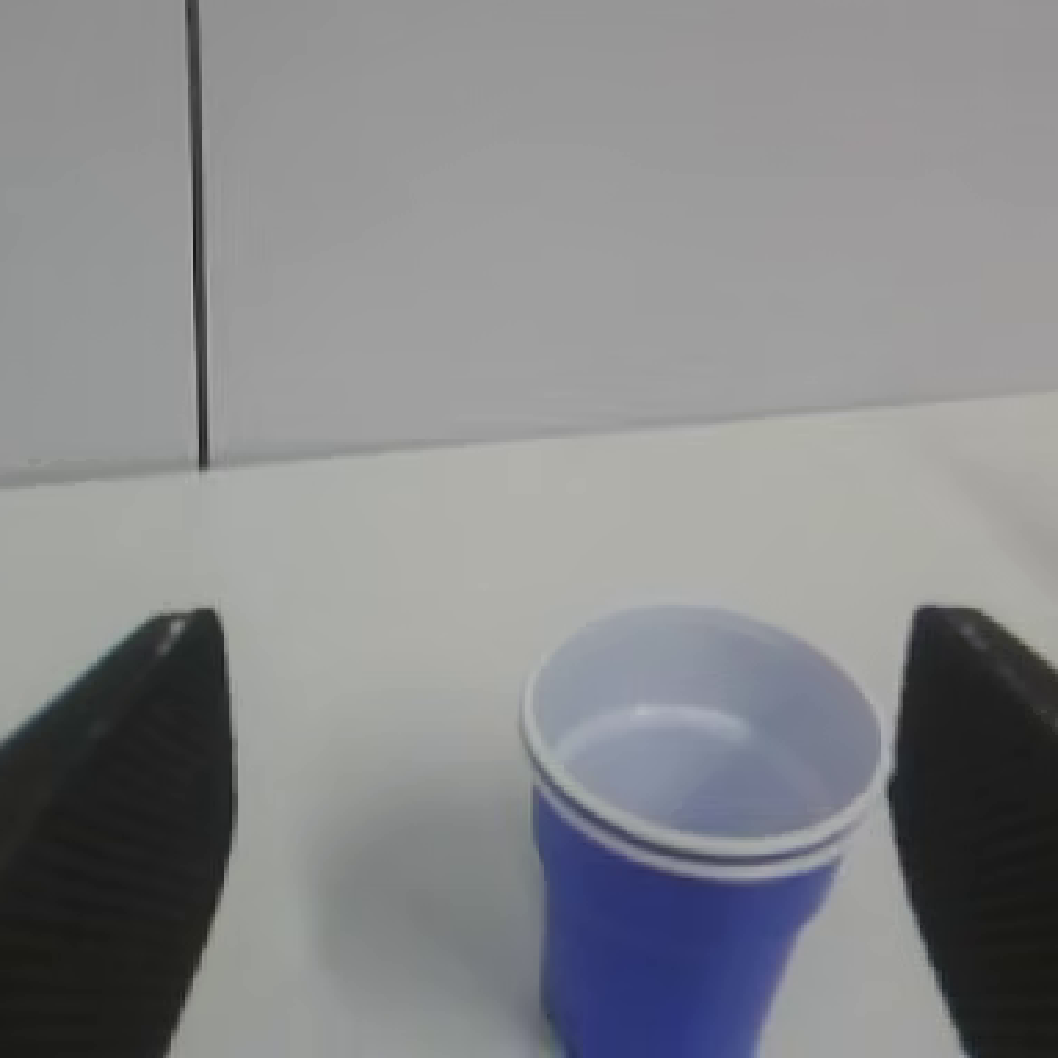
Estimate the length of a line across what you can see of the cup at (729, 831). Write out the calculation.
Physical size ≈ 6.0 cm
Edges: (534, 831), (852, 831)
Size in the image = 852 − 534 = 318 px
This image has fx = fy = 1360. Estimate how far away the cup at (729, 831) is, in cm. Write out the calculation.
Depth = focal length × physical size / size in the image = 1360 × 6.0 / 318 = 25.7 cm
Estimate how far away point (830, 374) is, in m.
0.566
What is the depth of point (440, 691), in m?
0.398
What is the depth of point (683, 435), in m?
0.540
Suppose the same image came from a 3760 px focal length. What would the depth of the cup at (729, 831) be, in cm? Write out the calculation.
Depth = focal length × physical size / size in the image = 3760 × 6.0 / 318 = 70.9 cm
